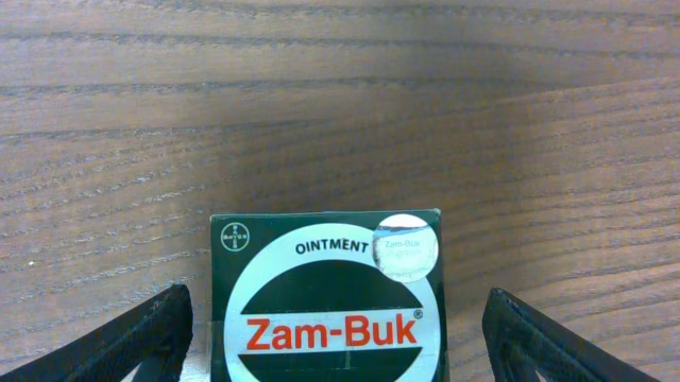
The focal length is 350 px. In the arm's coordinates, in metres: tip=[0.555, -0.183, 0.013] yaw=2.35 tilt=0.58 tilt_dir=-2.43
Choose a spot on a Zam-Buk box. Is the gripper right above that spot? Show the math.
Zam-Buk box: at (329, 318)
Going straight down, the gripper lands at: (336, 315)
Gap right in the picture: about -0.001 m
Gap up in the picture: about 0.001 m
Picture right, in the arm's axes = (cos(yaw), sin(yaw)) = (cos(2.35), sin(2.35)) = (-0.703, 0.711)
Picture up, in the arm's axes = (-sin(yaw), cos(yaw)) = (-0.711, -0.703)
Move = gap right * picture right + gap up * picture up = -0.001 * (-0.703, 0.711) + 0.001 * (-0.711, -0.703) = (0.000, -0.001) m
Goal = tip + move = (0.555, -0.183) + (0.000, -0.001) = (0.555, -0.184) m
Length of the move = sqrt(0.000^2 + (-0.001)^2) = 0.001 m
Lined up (within 0.02 m)? 0.001 < 0.02, so yes
